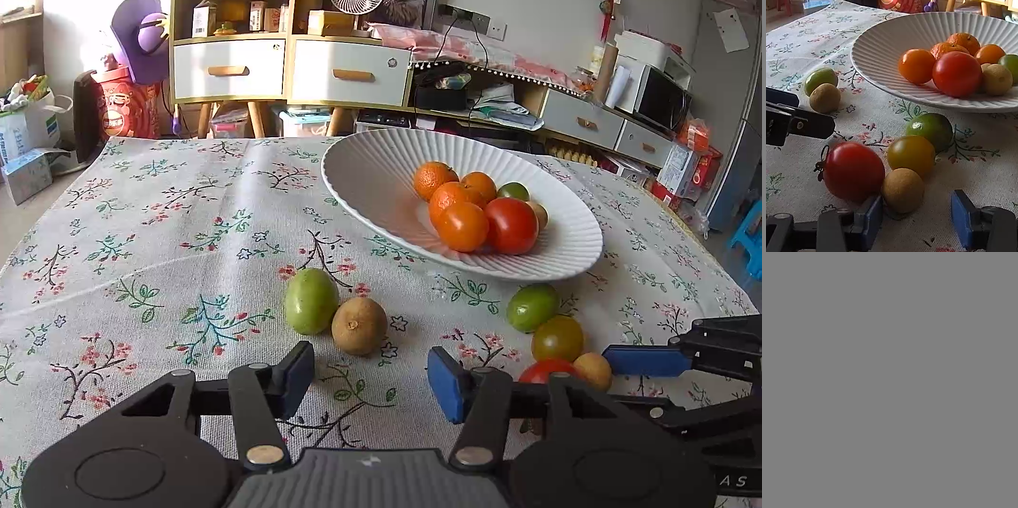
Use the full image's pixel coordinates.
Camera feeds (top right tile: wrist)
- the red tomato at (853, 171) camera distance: 15.3 centimeters
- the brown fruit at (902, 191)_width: 2.4 centimeters
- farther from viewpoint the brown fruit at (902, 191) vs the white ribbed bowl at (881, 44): the white ribbed bowl
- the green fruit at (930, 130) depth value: 18.6 centimeters
